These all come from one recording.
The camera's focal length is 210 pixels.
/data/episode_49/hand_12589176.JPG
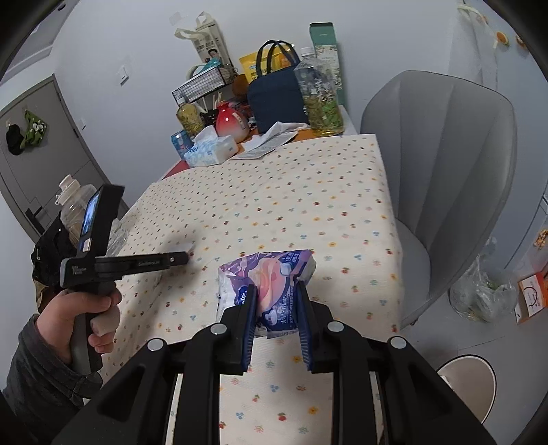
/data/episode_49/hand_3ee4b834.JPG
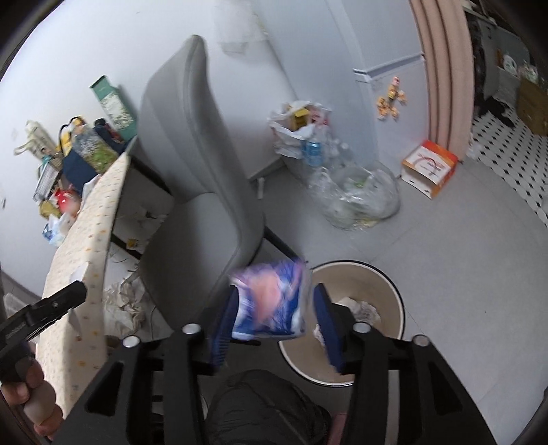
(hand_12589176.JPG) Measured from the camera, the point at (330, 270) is 21.3 cm away.
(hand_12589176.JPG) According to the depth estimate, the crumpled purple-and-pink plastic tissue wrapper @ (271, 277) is 11.7 cm from the camera.
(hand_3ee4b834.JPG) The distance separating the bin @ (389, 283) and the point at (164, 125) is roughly 71.2 cm.
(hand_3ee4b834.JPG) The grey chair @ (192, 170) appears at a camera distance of 63.2 cm.
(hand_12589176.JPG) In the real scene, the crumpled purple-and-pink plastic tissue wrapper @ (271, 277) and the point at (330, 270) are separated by 11.4 cm, point to point.
